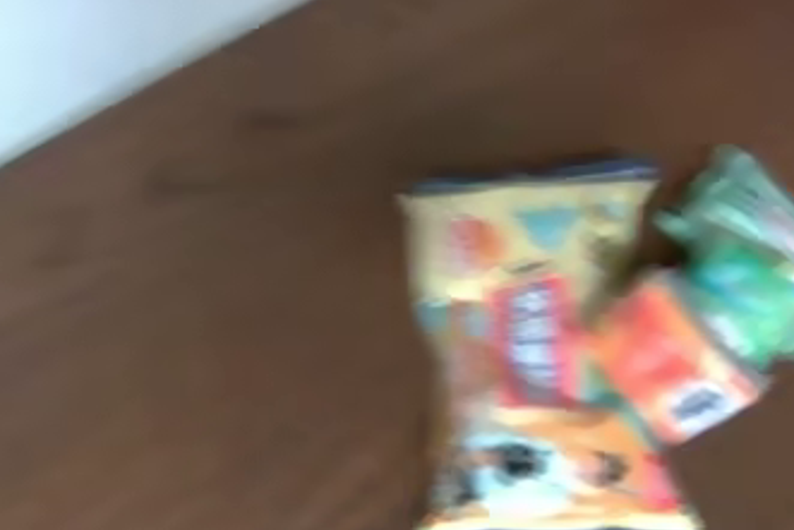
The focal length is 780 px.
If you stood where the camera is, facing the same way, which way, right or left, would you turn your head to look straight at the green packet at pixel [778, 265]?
Right
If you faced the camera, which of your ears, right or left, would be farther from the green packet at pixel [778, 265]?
Right
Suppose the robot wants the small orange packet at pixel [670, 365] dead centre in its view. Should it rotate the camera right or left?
Right
